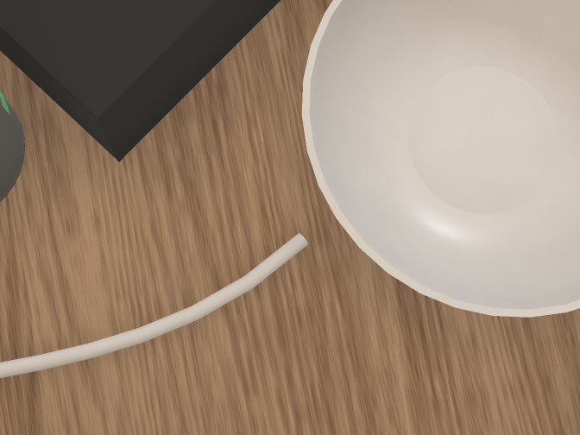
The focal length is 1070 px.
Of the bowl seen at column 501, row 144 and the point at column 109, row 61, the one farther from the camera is the bowl seen at column 501, row 144.
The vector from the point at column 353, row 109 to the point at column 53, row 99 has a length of 13 cm.
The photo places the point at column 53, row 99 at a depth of 48 cm.
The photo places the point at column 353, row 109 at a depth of 46 cm.
